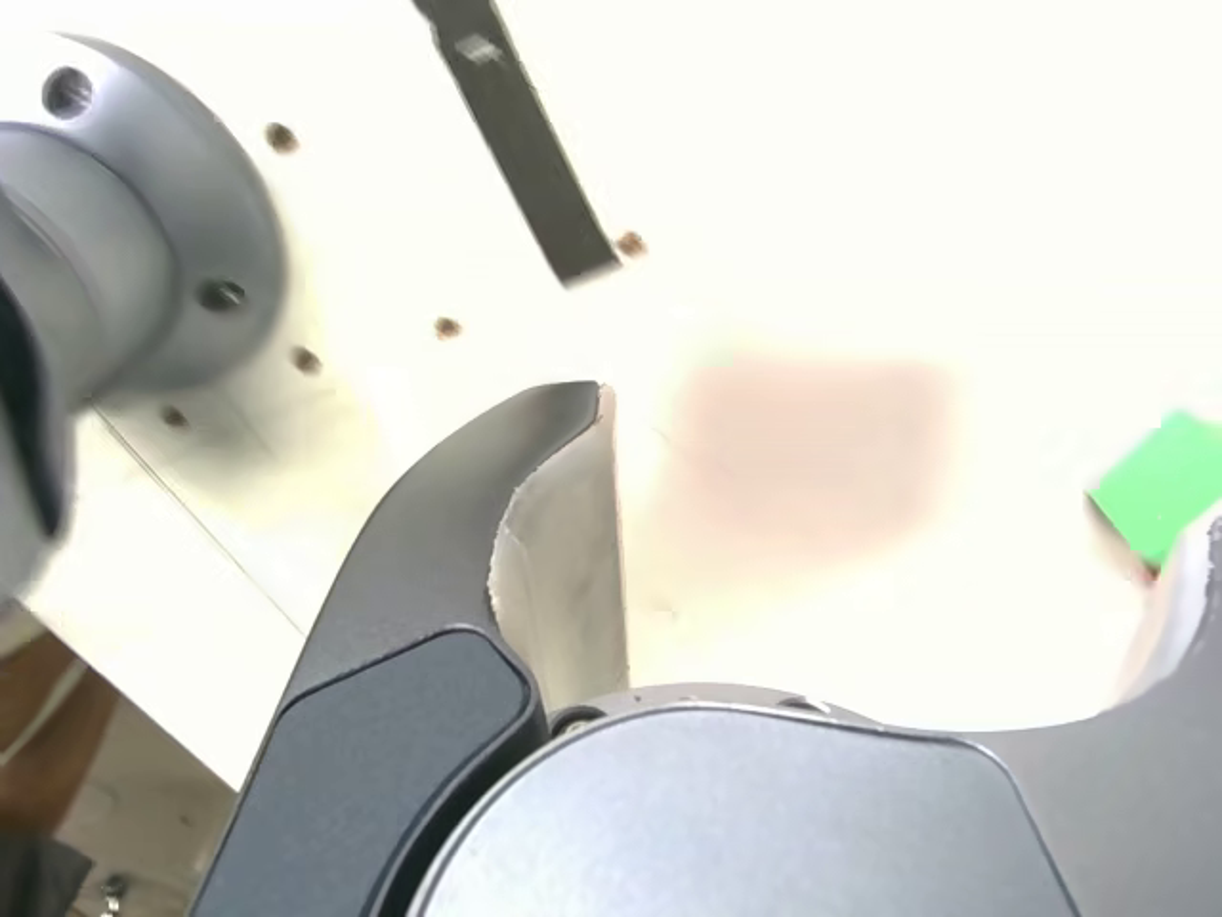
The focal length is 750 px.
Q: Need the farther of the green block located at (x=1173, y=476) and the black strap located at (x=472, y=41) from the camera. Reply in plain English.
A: Of the green block located at (x=1173, y=476) and the black strap located at (x=472, y=41), the one sitting further away is the green block.
